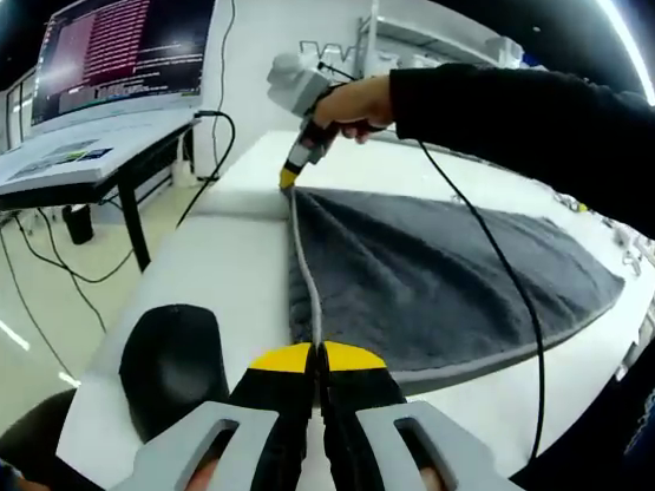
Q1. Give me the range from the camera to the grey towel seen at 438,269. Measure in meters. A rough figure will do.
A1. approx. 0.24 metres

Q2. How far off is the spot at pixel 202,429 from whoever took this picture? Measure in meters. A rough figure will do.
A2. approx. 0.05 metres

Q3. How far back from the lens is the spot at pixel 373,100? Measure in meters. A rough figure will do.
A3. approx. 0.23 metres

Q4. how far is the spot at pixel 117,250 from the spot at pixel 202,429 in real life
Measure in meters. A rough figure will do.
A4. approx. 1.83 metres

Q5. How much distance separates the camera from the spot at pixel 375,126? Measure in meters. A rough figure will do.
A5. approx. 0.27 metres

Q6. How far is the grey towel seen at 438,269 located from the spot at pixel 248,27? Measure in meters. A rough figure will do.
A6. approx. 2.89 metres

